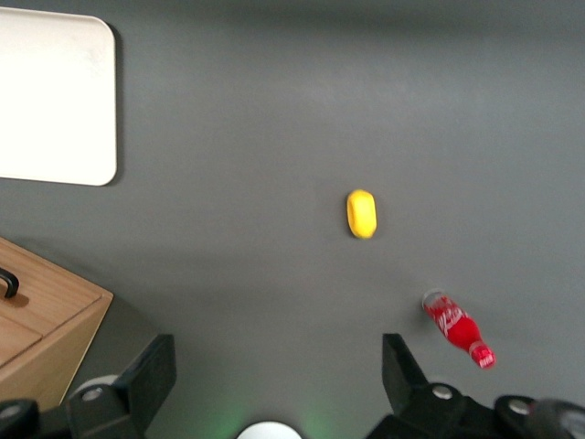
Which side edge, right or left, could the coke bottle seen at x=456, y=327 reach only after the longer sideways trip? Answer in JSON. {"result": "left"}
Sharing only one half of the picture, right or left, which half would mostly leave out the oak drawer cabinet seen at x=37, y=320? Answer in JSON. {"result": "right"}
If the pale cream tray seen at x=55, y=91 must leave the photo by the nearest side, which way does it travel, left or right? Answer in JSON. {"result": "left"}
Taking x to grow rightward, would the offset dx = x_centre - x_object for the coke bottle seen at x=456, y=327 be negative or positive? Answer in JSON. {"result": "negative"}
